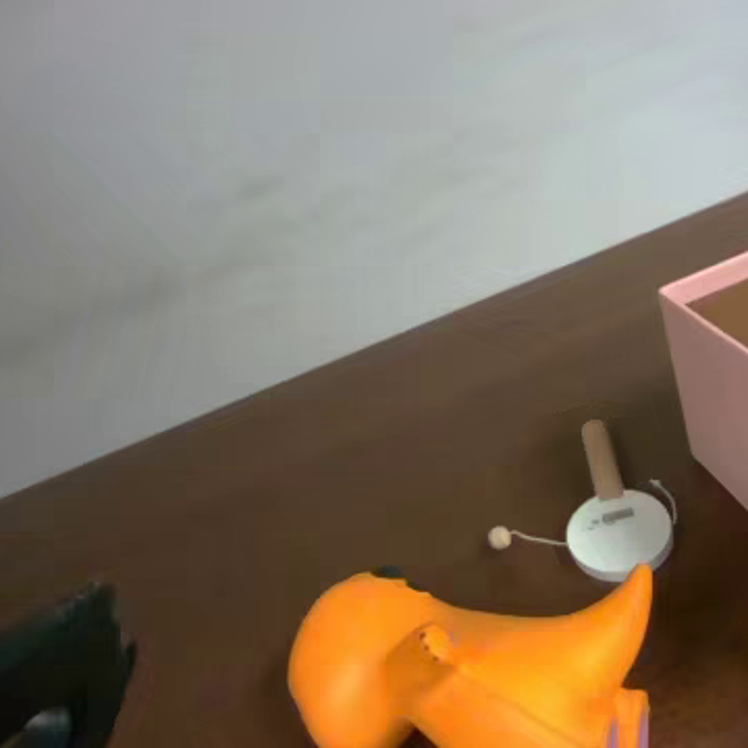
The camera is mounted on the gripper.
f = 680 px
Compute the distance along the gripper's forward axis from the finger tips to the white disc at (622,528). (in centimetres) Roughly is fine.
19 centimetres.

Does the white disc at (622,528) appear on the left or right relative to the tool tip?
Right, I think.

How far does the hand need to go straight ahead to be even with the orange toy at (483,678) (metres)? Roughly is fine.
About 0.08 metres along the axis.

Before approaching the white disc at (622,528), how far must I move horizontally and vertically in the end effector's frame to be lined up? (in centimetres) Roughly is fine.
You'd move 8 centimetres right and 14 centimetres down.

